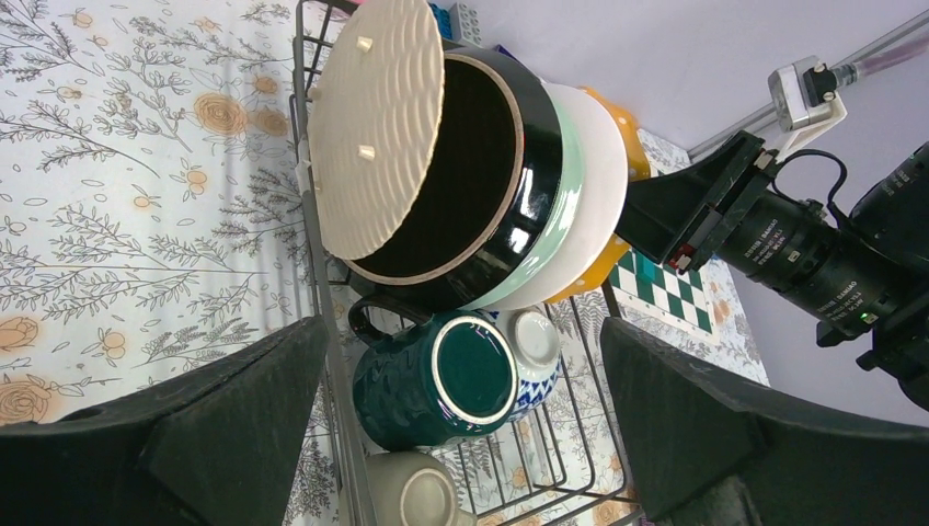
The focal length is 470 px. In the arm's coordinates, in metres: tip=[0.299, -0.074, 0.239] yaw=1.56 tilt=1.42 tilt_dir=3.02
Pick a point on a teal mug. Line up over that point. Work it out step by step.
Teal mug: pixel (436, 380)
Going straight down, the gripper lands at: (263, 432)
Gap right in the picture ≈ 0.066 m
Gap up in the picture ≈ 0.021 m
Picture right, in the arm's axes = (cos(yaw), sin(yaw)) = (cos(1.56), sin(1.56)) = (0.011, 1.000)
Picture up, in the arm's axes = (-sin(yaw), cos(yaw)) = (-1.000, 0.011)
Move = gap right × picture right + gap up × picture up = 0.066 × (0.011, 1.000) + 0.021 × (-1.000, 0.011) = (-0.020, 0.066) m
New position = tip + move = (0.299, -0.074) + (-0.020, 0.066) = (0.279, -0.008) m
Length of the move = √((-0.020)² + 0.066²) = 0.069 m
Lined up already (within 0.02 m)? 0.069 ≥ 0.02, so no
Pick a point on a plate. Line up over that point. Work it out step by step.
Plate: pixel (376, 114)
Going straight down, the gripper lands at: (263, 432)
Gap right in the picture ≈ -0.009 m (as if seen from straight overhead; perspective puts the point's pixel right of the landing spot)
Gap up in the picture ≈ 0.157 m
Picture right, in the arm's axes = (cos(yaw), sin(yaw)) = (cos(1.56), sin(1.56)) = (0.011, 1.000)
Picture up, in the arm's axes = (-sin(yaw), cos(yaw)) = (-1.000, 0.011)
Move = gap right × picture right + gap up × picture up = -0.009 × (0.011, 1.000) + 0.157 × (-1.000, 0.011) = (-0.157, -0.007) m
New position = tip + move = (0.299, -0.074) + (-0.157, -0.007) = (0.142, -0.081) m
Length of the move = √((-0.157)² + (-0.007)²) = 0.157 m
Lined up already (within 0.02 m)? 0.157 ≥ 0.02, so no
